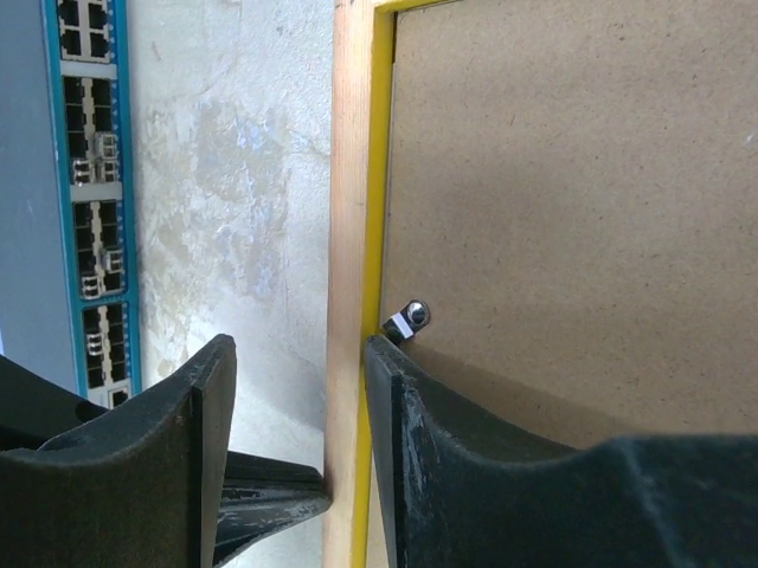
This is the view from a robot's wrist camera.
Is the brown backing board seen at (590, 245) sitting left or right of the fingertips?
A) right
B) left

A)

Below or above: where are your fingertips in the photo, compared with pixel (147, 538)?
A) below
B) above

B)

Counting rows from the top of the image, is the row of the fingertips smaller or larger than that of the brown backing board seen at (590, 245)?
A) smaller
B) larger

B)

